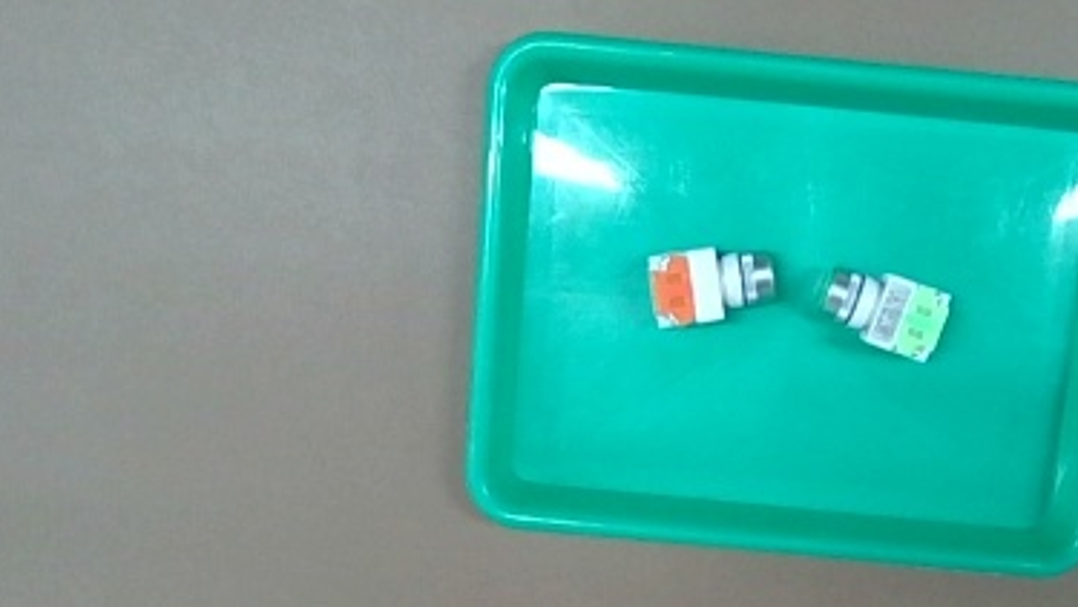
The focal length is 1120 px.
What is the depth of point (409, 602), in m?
0.634
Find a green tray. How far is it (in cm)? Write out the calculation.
Pixel: (751, 430)
Edge pixels: (783, 552), (829, 62)
Size in the image = √((829 − 783)² + (552 − 62)²) = 492 px
True size ≈ 25.2 cm
Distance from the camera = focal length × true size ÷ size in the image = 1120 × 25.2 ÷ 492 = 57.4 cm
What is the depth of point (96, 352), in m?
0.608
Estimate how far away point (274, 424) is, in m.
0.615
